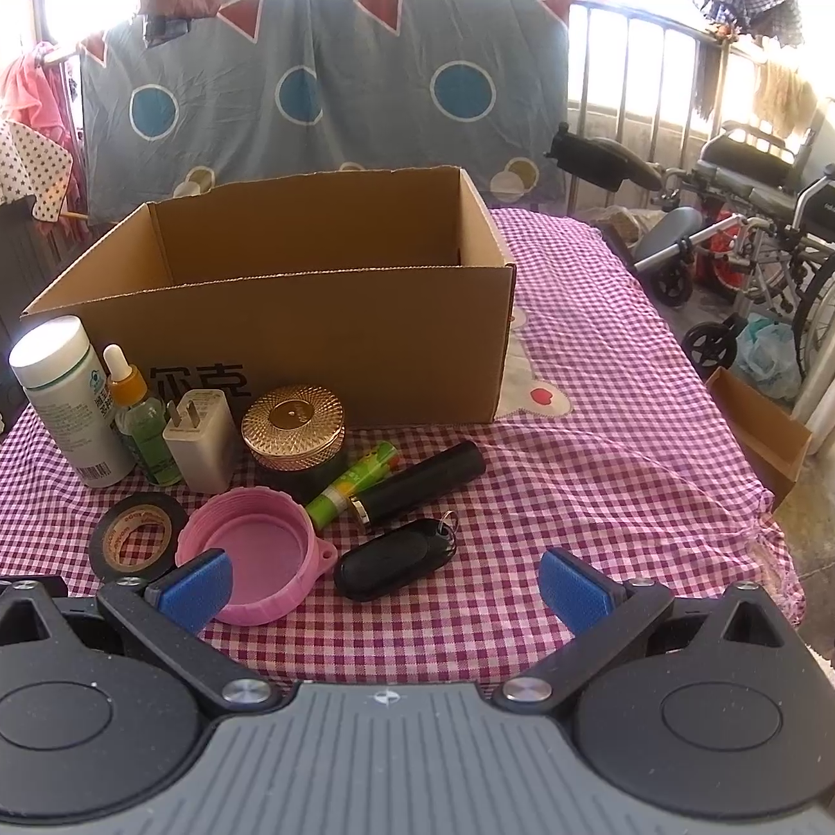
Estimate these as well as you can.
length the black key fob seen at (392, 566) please 2.5 inches
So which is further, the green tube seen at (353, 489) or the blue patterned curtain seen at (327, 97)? the blue patterned curtain
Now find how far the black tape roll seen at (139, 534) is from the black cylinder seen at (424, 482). 6.4 inches
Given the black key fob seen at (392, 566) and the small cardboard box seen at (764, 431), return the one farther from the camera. the small cardboard box
